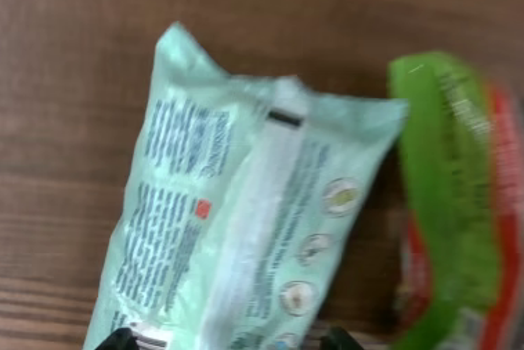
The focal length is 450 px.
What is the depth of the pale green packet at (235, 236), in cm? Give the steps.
Real size ≈ 7.0 cm
Opposite edges: (125, 199), (333, 270)
Size in the image = sqrt((333 - 125)^2 + (270 - 199)^2) = 220 px
Depth = focal length * real size / size in the image = 450 * 7.0 / 220 = 14.3 cm
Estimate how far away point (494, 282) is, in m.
0.14
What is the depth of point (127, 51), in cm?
15.2
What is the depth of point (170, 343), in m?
0.14
